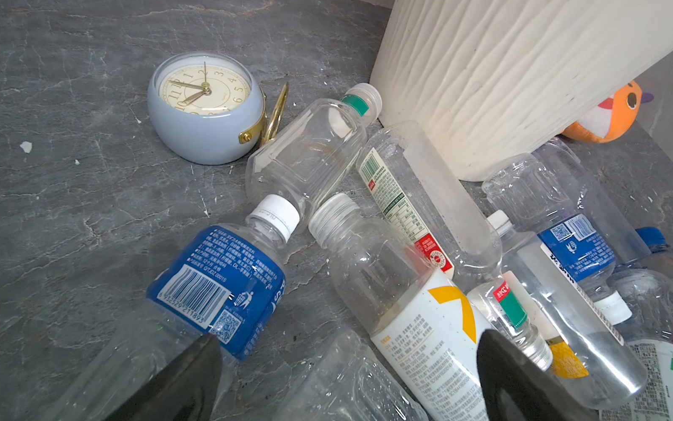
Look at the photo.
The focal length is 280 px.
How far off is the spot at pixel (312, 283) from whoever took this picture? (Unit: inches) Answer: 9.0
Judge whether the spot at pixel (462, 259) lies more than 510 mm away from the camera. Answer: No.
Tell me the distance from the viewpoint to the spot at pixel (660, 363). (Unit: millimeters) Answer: 213
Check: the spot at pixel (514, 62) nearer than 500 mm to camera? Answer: Yes.
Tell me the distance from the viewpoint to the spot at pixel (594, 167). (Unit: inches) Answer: 16.9
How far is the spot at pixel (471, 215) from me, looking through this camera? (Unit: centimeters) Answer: 22.5
